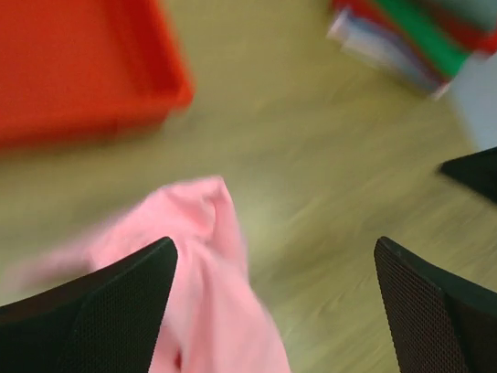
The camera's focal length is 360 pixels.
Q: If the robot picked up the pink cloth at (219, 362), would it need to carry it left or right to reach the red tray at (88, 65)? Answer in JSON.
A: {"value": "left"}
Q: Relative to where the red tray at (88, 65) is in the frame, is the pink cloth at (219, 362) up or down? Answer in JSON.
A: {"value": "down"}
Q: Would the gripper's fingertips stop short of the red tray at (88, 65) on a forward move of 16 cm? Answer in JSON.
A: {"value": true}
